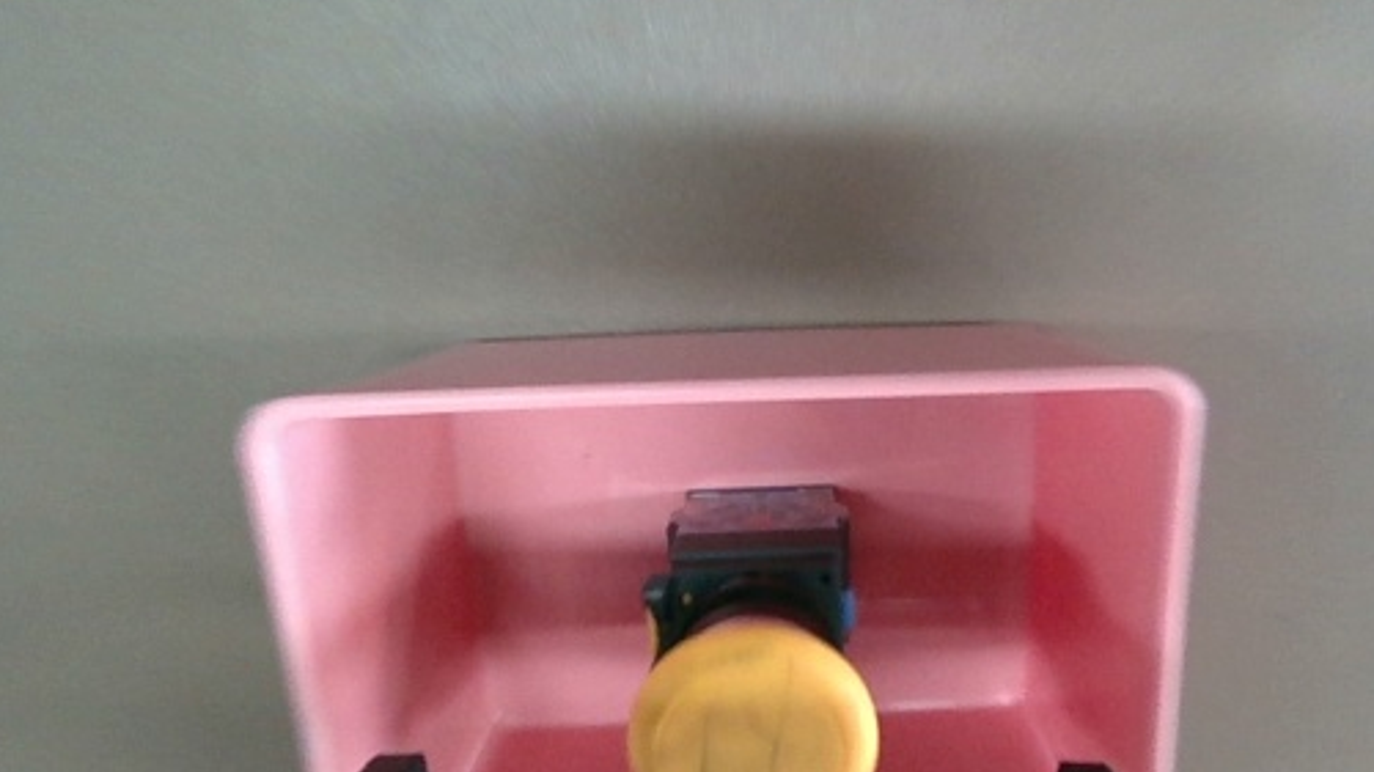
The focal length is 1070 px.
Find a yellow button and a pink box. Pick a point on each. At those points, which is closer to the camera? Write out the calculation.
Yellow button: pixel (751, 734), depth: about 16.2 cm
Pink box: pixel (460, 509), depth: about 23.5 cm
Compare the depths: 16.2 < 23.5
Closer to the camera: yellow button
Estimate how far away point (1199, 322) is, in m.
0.234
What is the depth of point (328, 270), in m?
0.221
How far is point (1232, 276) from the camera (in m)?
0.232
